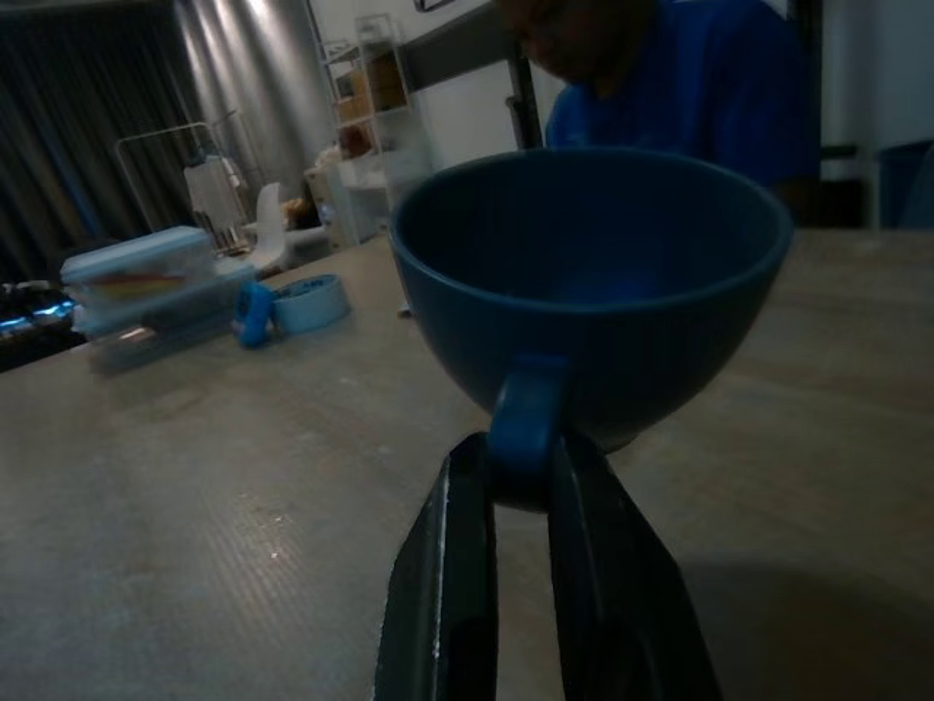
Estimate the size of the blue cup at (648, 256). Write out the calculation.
Real span: about 9.2 cm
Edges: (441, 360), (771, 196)
Span in the image = sqrt((771 - 441)^2 + (360 - 196)^2) = 369 px
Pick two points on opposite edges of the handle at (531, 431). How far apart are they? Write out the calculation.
Real span: about 1.1 cm
Edges: (493, 425), (556, 436)
Span in the image = sqrt((556 - 493)^2 + (436 - 425)^2) = 64 px
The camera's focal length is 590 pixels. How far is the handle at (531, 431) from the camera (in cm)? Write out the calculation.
Depth = focal length * real span / span in the image = 590 * 1.1 / 64 = 10.1 cm
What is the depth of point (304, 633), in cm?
24.1
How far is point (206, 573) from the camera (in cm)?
29.5
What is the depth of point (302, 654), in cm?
23.1
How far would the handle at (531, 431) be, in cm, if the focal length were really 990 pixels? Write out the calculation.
Depth = focal length * real span / span in the image = 990 * 1.1 / 64 = 17.0 cm
